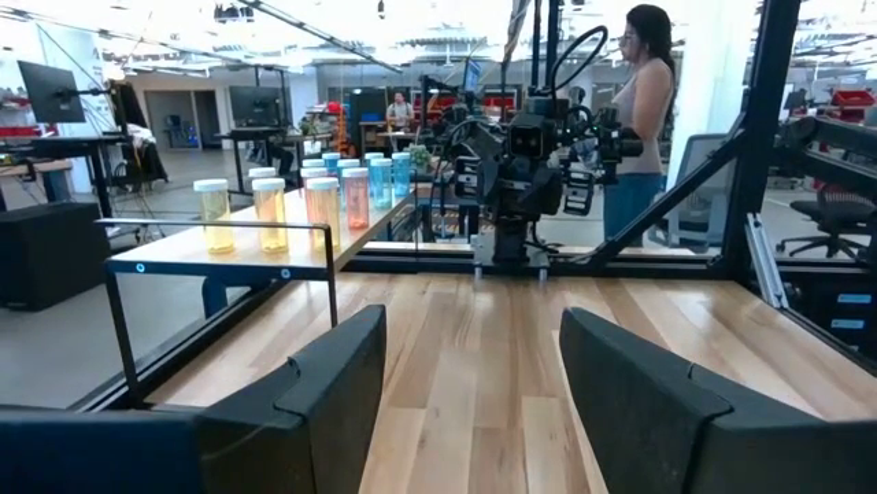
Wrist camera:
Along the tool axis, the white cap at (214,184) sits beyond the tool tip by 273 mm.
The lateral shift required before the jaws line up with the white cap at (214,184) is 203 mm to the left.
